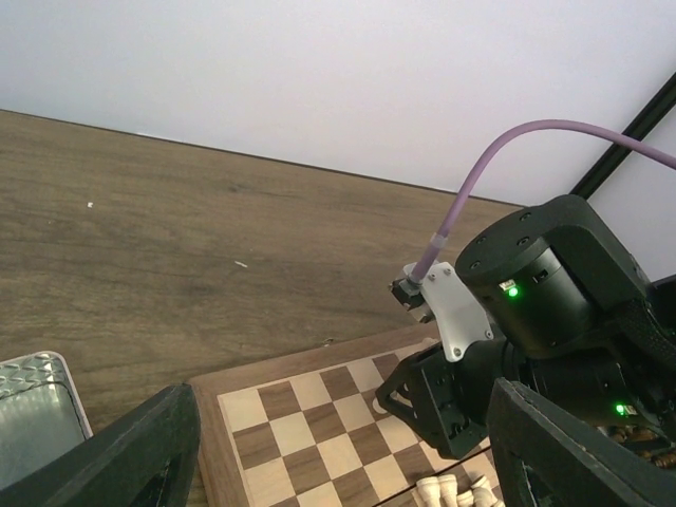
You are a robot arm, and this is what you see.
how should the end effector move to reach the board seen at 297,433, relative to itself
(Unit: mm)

left by 37, down by 201, forward by 174

